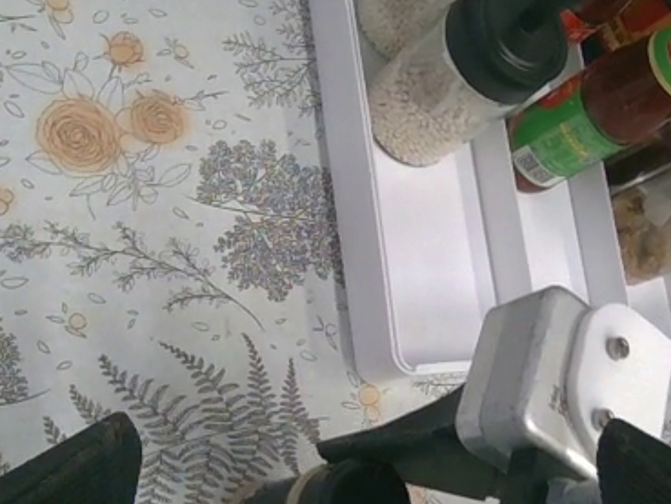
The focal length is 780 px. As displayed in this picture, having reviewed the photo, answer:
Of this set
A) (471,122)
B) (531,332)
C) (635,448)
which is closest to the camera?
(635,448)

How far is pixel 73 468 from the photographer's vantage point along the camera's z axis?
115 millimetres

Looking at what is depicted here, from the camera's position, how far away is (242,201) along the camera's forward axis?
1.394ft

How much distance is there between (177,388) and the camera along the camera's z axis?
0.378 metres

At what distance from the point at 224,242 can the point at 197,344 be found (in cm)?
5.7

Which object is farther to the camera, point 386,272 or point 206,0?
point 206,0

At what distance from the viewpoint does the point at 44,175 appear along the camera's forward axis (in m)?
0.381

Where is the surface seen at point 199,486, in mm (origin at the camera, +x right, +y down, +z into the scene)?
(-65, 112, 368)

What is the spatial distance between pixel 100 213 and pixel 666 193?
1.090 feet

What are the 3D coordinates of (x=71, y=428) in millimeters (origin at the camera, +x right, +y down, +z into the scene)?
(-118, 79, 351)

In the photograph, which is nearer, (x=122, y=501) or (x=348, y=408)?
(x=122, y=501)

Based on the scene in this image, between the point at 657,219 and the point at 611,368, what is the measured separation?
1.122ft

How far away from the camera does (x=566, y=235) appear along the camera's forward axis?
524mm

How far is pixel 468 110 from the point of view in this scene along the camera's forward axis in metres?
0.420

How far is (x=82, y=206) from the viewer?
1.261 feet

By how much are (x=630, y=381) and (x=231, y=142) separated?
295mm

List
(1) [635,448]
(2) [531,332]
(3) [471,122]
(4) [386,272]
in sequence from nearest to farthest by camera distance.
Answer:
1. (1) [635,448]
2. (2) [531,332]
3. (4) [386,272]
4. (3) [471,122]

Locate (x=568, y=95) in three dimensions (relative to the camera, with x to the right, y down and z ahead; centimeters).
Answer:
(13.5, -9.0, 45.4)

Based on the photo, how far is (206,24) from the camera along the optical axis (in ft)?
1.465

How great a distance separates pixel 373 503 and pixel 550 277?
25.9cm

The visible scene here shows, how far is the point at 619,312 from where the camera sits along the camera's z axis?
0.185 m

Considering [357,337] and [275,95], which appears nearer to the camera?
[357,337]

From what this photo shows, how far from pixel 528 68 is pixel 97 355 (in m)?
0.250
